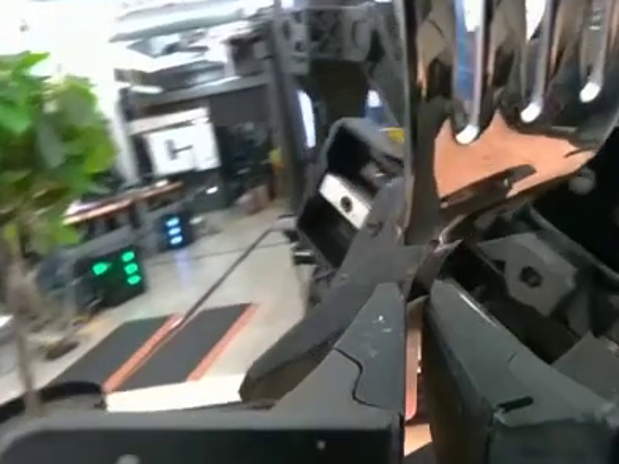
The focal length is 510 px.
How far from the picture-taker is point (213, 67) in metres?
5.15

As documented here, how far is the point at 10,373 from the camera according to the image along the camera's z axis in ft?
11.55

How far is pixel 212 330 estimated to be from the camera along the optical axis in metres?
3.53

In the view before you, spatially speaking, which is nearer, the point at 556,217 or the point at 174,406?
the point at 556,217

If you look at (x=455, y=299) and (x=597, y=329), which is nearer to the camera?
(x=455, y=299)

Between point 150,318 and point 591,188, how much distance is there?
4255 mm

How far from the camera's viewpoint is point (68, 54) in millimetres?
4864

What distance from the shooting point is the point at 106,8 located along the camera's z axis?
4771mm

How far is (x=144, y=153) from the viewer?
5414mm

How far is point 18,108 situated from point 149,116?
521.4cm

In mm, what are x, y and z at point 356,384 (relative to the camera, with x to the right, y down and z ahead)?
(6, 19, 65)

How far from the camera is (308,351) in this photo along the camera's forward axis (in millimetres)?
129

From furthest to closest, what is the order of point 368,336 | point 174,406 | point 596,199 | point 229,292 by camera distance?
point 229,292, point 174,406, point 596,199, point 368,336

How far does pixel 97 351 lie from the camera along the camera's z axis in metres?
3.63

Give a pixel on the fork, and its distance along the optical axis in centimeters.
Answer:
(528, 46), 9.4 centimeters

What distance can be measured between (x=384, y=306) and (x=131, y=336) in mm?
3963

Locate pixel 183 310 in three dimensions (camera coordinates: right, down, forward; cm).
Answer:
(-97.3, 61.2, 412.5)

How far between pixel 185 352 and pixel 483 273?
325.9 cm
